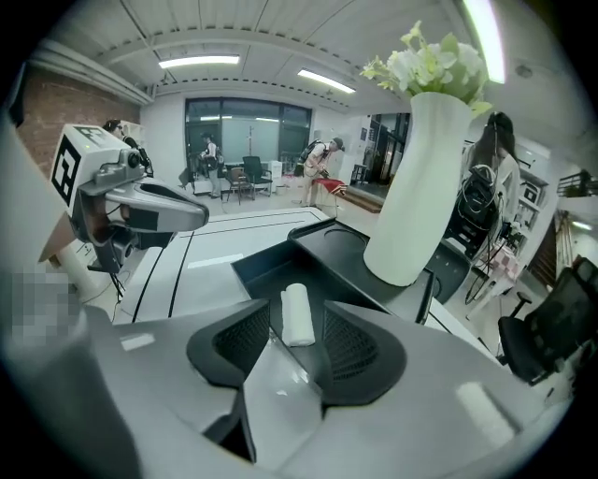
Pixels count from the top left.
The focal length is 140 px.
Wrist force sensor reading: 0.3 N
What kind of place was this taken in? It looks like an indoor lab or workshop with office chairs and bright ceiling lights.
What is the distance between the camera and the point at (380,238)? about 0.172 m
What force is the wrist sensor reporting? 0.3 N
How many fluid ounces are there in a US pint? 16 fluid ounces
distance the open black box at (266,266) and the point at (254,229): about 0.192 m
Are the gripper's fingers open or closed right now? The gripper is open, with a gap between its two dark fingers.
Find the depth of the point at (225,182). about 3.284 m
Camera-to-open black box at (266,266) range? about 0.255 m
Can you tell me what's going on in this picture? A wide-angle view from a robot gripper shows a white table with a dark tray, a small white roll-like object and a tall white vase of flowers, with another robot arm at the left and people in the room behind.
